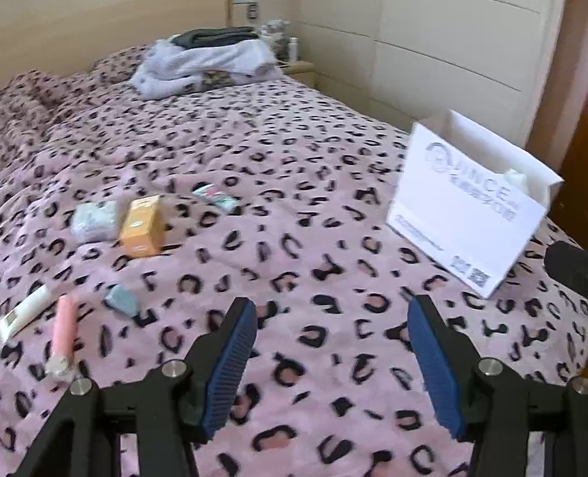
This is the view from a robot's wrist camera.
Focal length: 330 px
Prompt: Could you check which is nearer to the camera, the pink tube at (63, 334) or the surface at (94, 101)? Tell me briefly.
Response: The pink tube at (63, 334) is closest.

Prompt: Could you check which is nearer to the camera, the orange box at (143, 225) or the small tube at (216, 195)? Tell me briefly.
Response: The orange box is closest.

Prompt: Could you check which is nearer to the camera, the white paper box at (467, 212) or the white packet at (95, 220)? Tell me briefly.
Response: The white paper box is closest.

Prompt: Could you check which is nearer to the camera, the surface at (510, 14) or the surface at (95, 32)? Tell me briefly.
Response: The surface at (510, 14) is closest.

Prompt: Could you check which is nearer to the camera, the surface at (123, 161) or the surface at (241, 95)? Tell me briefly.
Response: The surface at (123, 161) is closest.

